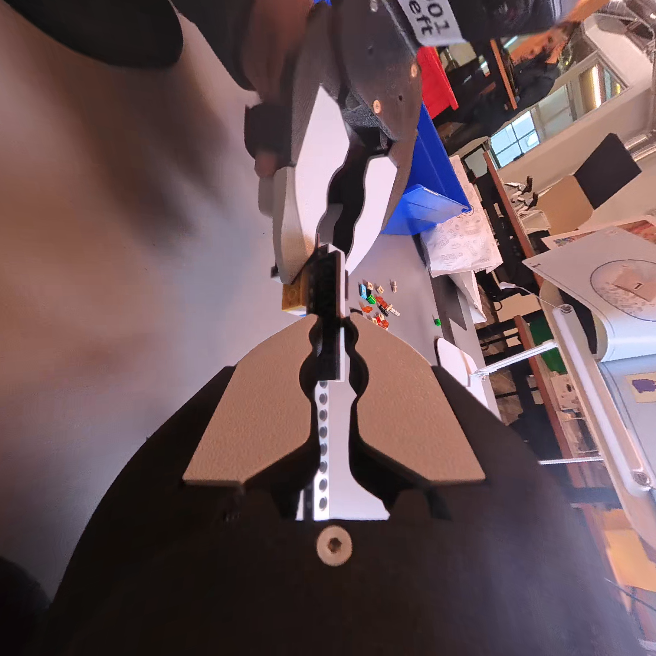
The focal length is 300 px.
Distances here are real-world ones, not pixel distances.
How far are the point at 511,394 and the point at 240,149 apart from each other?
300.4 centimetres

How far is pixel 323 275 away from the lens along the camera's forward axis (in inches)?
6.00

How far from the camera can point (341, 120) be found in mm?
155

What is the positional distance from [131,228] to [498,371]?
2788 mm

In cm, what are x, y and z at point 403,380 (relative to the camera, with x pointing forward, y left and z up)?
(8.9, -2.3, -1.6)

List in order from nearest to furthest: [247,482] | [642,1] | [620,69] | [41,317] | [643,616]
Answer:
1. [247,482]
2. [41,317]
3. [643,616]
4. [642,1]
5. [620,69]

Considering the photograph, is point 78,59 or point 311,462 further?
point 78,59

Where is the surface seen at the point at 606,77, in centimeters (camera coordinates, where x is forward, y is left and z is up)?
(425.5, -397.0, 354.5)

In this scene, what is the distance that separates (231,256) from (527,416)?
208.2 centimetres

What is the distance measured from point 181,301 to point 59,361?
0.064 m

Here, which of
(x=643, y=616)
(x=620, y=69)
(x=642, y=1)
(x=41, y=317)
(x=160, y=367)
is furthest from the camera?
(x=620, y=69)

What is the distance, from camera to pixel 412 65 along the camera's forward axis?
0.578 feet

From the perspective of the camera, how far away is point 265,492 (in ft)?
0.196

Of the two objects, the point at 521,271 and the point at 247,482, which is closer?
the point at 247,482

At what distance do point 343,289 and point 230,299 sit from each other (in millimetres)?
94

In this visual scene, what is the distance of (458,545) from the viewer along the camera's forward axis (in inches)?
1.89

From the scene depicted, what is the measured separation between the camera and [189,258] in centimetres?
19.4

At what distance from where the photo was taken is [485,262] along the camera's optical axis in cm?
52.6

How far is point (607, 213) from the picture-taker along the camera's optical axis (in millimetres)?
3947

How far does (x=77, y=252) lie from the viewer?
0.491ft

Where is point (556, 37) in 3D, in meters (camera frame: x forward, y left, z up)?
(2.553, -1.938, 2.450)
